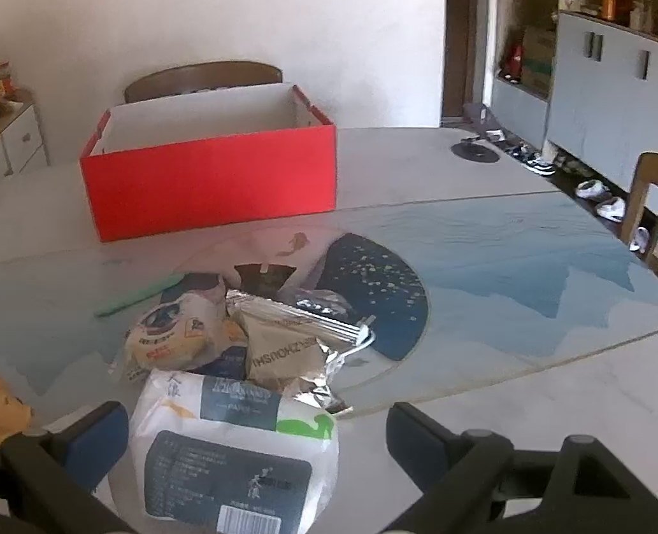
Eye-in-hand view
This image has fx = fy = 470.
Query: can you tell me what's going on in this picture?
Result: a gripper is reaching over a table with an open red box, a white plastic-wrapped pack and a few small packets on it, with cabinets and shoes in the background.
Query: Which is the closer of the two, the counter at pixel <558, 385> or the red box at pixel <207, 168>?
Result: The closer one is the counter.
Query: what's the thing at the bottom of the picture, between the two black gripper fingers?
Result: it's a white plastic-wrapped pack with dark blue-grey labels and a barcode.
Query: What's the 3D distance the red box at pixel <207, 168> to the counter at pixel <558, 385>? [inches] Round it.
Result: 16 inches
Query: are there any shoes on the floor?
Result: yes, there are some shoes on the floor by the cabinets.
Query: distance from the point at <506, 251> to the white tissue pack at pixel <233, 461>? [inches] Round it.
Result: I'd say 15 inches.
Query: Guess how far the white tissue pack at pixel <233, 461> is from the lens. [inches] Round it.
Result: It's about 9 inches away.
